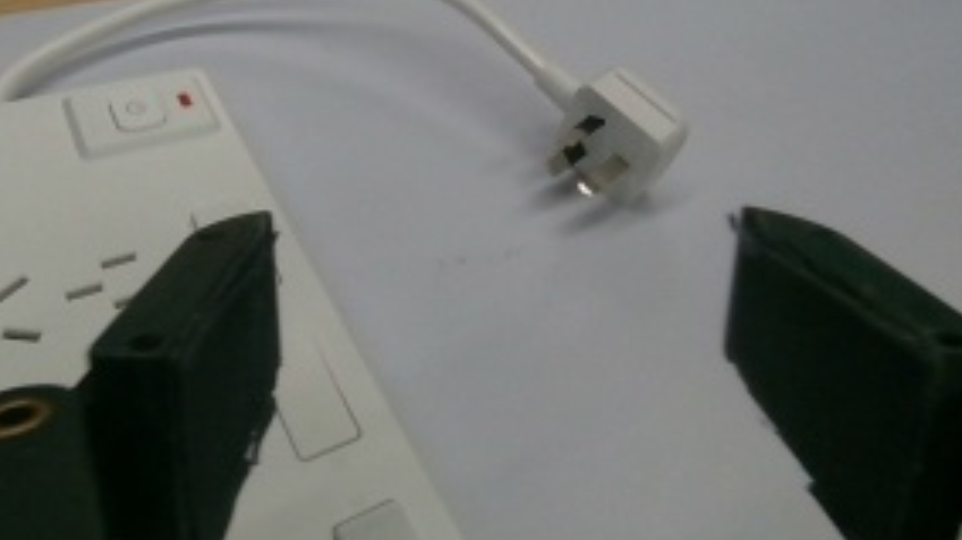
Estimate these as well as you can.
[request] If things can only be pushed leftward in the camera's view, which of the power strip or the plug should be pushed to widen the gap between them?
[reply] the power strip
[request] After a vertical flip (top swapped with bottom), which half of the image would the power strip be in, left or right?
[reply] left
